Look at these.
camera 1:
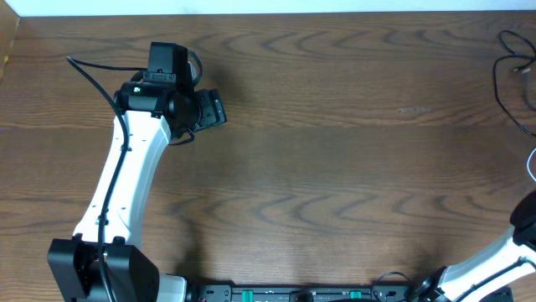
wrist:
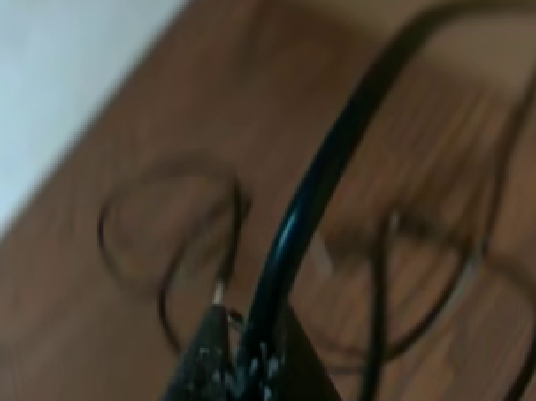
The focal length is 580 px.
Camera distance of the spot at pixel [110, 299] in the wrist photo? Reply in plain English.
44.5 cm from the camera.
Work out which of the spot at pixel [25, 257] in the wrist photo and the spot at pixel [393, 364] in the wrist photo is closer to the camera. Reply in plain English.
The spot at pixel [393, 364] in the wrist photo, I think.
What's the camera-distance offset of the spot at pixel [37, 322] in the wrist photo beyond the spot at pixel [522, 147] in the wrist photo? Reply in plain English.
Around 6.5 cm, I think.
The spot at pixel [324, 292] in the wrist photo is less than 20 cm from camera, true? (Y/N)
N
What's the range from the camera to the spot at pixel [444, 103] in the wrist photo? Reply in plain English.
Around 41.7 cm.
